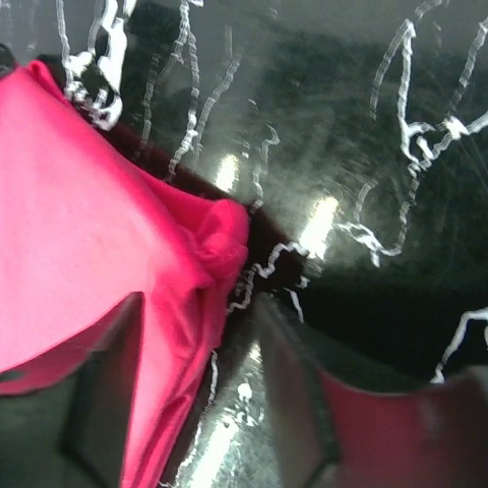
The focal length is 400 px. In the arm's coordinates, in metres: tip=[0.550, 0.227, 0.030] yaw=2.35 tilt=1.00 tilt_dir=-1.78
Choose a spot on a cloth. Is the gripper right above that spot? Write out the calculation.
Cloth: pixel (64, 229)
Spot straight below the gripper: (198, 300)
Gap right in the image ≈ -0.075 m
Gap up in the image ≈ 0.025 m
Image right, in the arm's axes = (cos(yaw), sin(yaw)) = (cos(2.35), sin(2.35)) = (-0.703, 0.711)
Image up, in the arm's axes = (-sin(yaw), cos(yaw)) = (-0.711, -0.703)
Move = gap right × image right + gap up × image up = -0.075 × (-0.703, 0.711) + 0.025 × (-0.711, -0.703) = (0.035, -0.071) m
Target = tip + move = (0.550, 0.227) + (0.035, -0.071) = (0.585, 0.156) m
Length of the move = √(0.035² + (-0.071)²) = 0.079 m
Lined up (within 0.02 m)? 0.079 ≥ 0.02, so no
